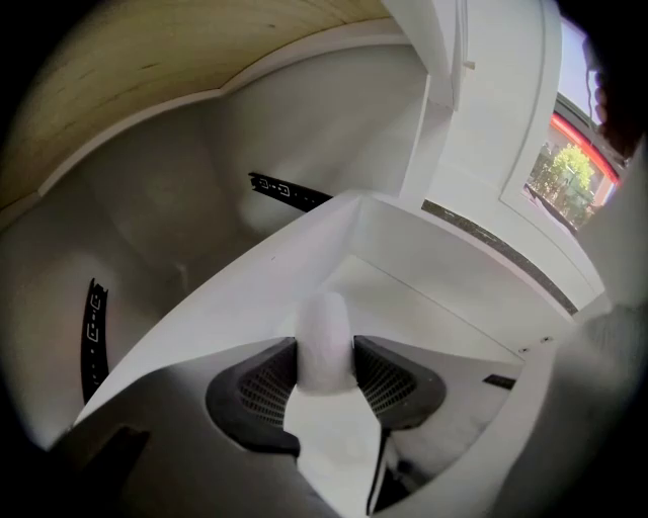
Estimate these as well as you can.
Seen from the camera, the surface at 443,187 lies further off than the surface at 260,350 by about twenty-four inches.
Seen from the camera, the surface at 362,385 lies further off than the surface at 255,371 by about one inch.
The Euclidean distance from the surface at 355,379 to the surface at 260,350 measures three inches.
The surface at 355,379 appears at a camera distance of four inches.
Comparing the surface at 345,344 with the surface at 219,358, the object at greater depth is the surface at 345,344.
